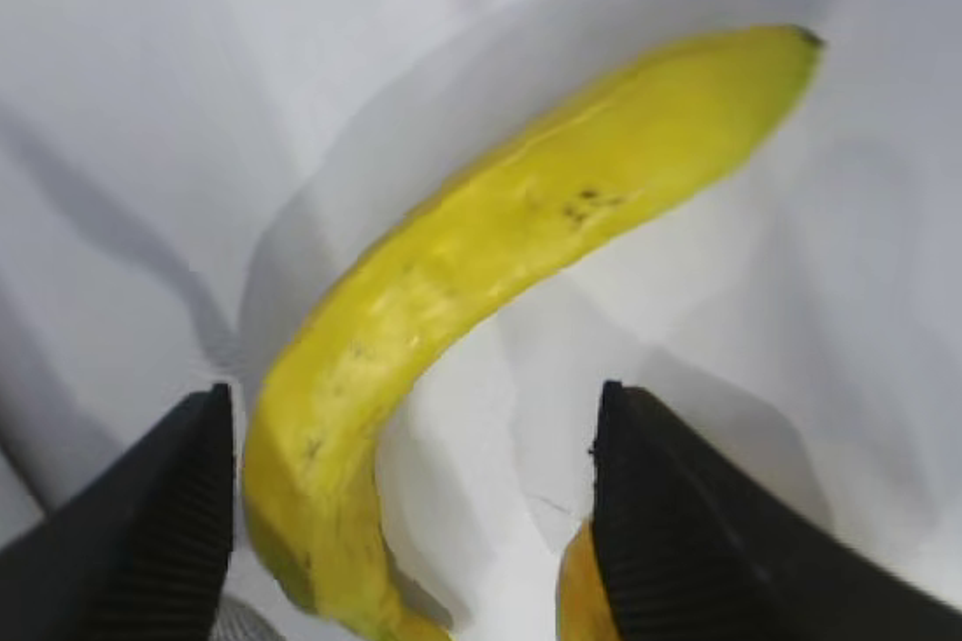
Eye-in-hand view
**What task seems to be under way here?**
Picking up a banana

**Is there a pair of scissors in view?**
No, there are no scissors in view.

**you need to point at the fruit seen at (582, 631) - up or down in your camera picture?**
down

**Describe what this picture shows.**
A curved yellow banana with a few dark spots lies on a white surface, with two black ridged gripper fingers near the bottom and part of an orange-yellow object behind the right one.

